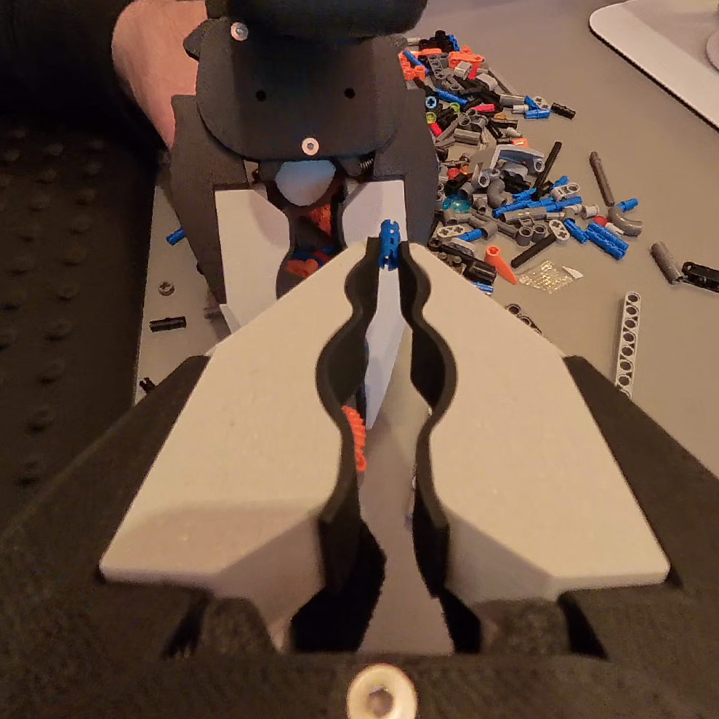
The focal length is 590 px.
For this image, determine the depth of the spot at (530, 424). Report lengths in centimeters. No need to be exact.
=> 8 centimeters
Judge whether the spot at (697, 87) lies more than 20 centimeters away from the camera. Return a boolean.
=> true
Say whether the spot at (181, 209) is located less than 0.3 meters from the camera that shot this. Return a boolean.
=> true
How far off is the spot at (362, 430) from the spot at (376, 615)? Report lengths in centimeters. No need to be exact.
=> 7 centimeters
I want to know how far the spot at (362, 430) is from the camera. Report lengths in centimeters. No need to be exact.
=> 24 centimeters
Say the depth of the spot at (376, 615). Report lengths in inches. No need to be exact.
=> 9 inches
